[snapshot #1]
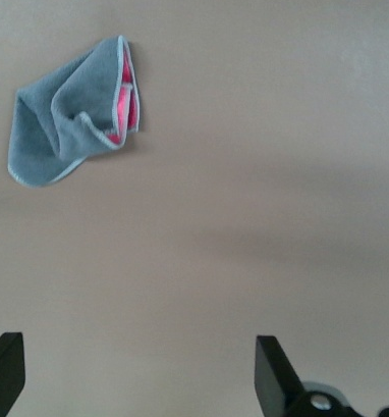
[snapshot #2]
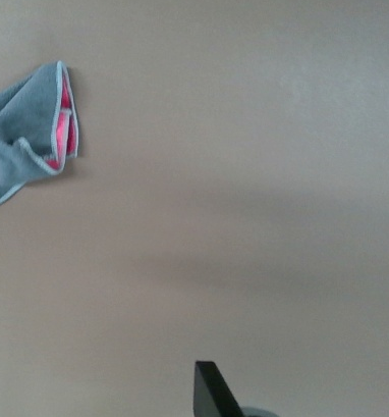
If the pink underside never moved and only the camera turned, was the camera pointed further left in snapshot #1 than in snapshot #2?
yes
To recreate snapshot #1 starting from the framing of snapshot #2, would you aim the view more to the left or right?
left
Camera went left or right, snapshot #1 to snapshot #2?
right
